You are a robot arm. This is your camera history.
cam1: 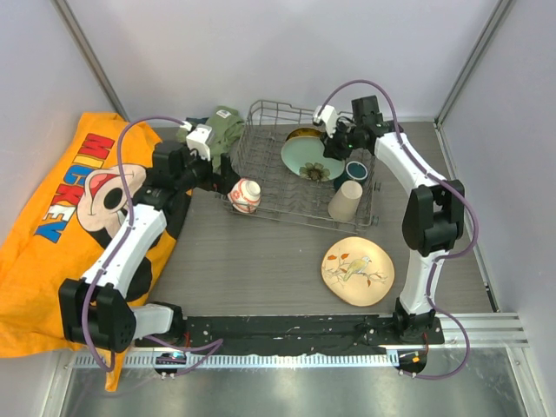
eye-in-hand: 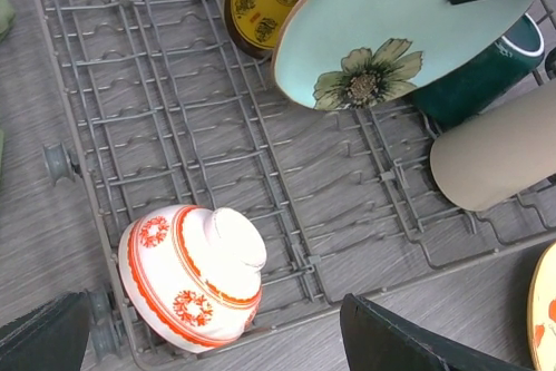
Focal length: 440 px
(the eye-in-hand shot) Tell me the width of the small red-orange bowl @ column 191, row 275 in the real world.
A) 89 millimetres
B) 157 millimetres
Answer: A
